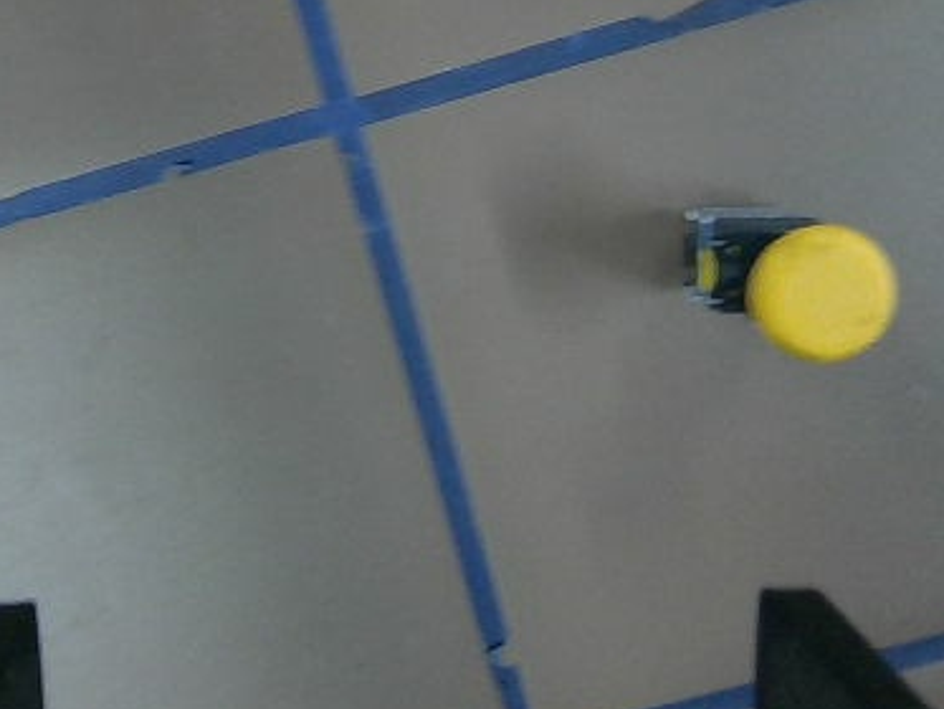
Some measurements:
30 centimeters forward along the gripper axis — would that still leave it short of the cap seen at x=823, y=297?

No

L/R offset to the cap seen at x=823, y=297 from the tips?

13.0 centimeters right, approximately.

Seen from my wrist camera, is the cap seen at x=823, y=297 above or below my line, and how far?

Jog 1.2 centimeters up.

